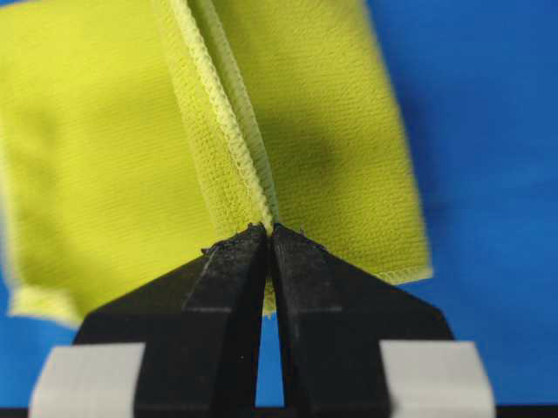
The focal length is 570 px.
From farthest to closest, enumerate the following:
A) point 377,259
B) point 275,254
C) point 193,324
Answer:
point 377,259, point 275,254, point 193,324

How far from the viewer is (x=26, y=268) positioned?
0.223 m

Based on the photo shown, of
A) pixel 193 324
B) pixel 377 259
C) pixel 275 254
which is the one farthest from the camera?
pixel 377 259

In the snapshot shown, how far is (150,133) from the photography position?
0.226 metres

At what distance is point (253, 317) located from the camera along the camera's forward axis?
0.117 meters

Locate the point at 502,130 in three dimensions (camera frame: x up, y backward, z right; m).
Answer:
(0.037, -0.237, 0.095)

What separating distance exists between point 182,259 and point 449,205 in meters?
0.111

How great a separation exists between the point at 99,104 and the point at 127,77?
0.016 meters

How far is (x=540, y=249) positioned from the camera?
0.231 m

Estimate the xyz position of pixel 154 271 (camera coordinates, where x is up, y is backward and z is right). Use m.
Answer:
(-0.021, -0.220, -0.047)

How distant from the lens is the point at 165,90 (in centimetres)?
22.9

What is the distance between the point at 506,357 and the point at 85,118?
0.195 m

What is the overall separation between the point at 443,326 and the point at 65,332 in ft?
0.632

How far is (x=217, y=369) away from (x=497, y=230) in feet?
0.610

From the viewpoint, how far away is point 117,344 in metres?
0.078

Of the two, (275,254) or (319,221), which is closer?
(275,254)

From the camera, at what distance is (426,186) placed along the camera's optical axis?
23.5 centimetres

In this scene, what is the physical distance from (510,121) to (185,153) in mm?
136

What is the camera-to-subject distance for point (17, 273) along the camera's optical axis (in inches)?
8.82

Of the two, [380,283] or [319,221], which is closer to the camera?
[380,283]

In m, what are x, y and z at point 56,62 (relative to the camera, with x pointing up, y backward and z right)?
(0.064, -0.233, -0.090)

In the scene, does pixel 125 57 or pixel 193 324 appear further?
pixel 125 57

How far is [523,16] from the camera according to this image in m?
0.243
